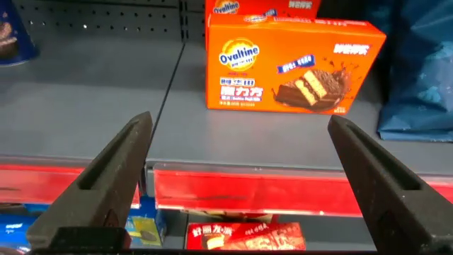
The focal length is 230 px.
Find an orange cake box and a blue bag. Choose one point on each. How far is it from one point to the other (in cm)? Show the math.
Orange cake box: at (290, 64), depth ≈ 24.9 cm
Blue bag: at (415, 119), depth ≈ 25.7 cm
Gap across the image ≈ 15.5 cm
Depth gap = 25.7 - 24.9 = 0.8 cm
Straight-line distance = sqrt(gap across the image^2 + depth gap^2) = sqrt(15.5^2 + 0.8^2) = 15.5 cm
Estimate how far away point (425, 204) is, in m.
0.070
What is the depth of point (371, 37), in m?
0.229
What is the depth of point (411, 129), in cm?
25.8
